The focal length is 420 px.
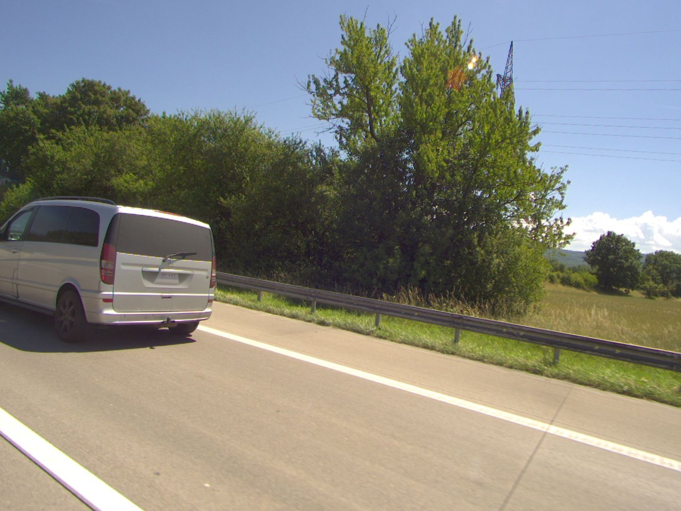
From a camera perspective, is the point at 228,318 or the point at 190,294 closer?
the point at 190,294

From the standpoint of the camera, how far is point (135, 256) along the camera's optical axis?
5.05 metres

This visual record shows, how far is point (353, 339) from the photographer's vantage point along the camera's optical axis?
873 cm

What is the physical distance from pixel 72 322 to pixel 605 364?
1005 cm

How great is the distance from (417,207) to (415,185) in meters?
2.13

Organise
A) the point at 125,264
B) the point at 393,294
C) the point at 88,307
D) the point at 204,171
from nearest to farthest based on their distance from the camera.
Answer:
the point at 125,264
the point at 88,307
the point at 393,294
the point at 204,171

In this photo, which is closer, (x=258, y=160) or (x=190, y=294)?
(x=190, y=294)

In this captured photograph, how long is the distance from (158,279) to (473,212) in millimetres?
12819

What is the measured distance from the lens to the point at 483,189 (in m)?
17.1

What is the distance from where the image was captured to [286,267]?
1843 cm

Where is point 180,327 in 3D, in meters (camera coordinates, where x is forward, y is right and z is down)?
(5.07, -1.88, 0.82)

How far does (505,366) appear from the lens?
7.73 metres

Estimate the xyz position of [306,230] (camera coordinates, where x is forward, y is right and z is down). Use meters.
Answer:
(20.44, -1.59, -1.17)

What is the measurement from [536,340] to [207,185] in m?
17.4

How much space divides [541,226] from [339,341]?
12.0 meters

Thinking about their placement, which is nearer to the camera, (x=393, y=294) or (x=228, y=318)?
(x=228, y=318)

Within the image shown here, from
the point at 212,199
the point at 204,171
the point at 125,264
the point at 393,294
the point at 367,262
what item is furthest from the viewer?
the point at 204,171

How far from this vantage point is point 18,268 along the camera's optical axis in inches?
266

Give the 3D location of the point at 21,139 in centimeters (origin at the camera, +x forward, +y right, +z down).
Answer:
(4686, -3349, -1169)

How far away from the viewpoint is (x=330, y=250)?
68.1ft

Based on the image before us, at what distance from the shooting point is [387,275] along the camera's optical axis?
587 inches

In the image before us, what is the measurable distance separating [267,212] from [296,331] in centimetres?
1196

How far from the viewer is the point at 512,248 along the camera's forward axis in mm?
14331
